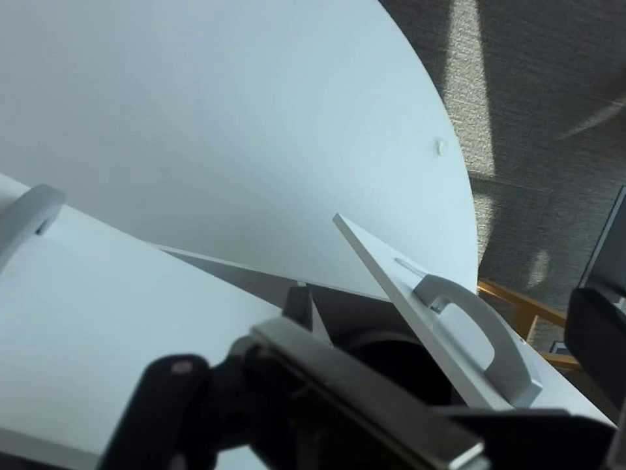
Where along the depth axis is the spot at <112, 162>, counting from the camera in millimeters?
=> 438 mm
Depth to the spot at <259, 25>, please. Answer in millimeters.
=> 434 mm
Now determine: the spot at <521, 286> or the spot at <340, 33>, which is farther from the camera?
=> the spot at <521, 286>
